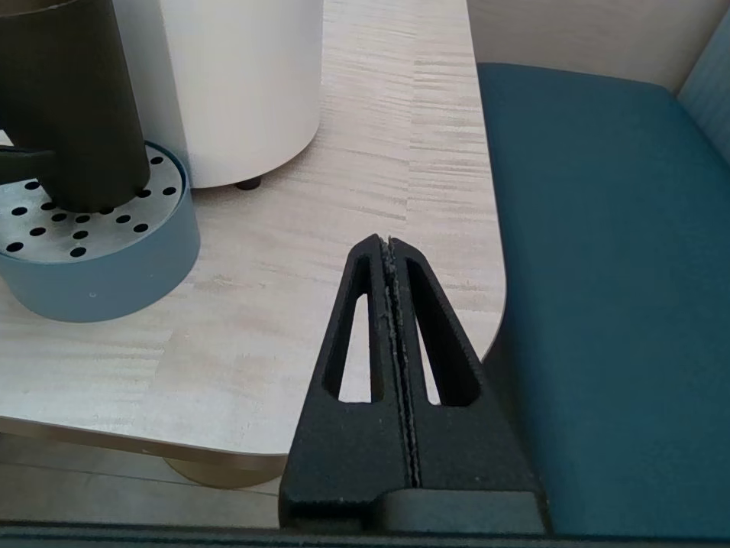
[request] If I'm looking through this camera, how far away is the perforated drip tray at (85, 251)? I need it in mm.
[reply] The camera is 253 mm from the perforated drip tray at (85, 251).
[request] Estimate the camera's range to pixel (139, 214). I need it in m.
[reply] Estimated at 0.277 m.
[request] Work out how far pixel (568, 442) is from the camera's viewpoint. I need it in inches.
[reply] Around 20.8 in.
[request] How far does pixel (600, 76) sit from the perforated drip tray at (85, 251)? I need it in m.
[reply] Approximately 1.168 m.
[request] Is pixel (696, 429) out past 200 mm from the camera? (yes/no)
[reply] Yes.
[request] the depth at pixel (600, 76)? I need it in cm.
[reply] The camera is 111.1 cm from pixel (600, 76).
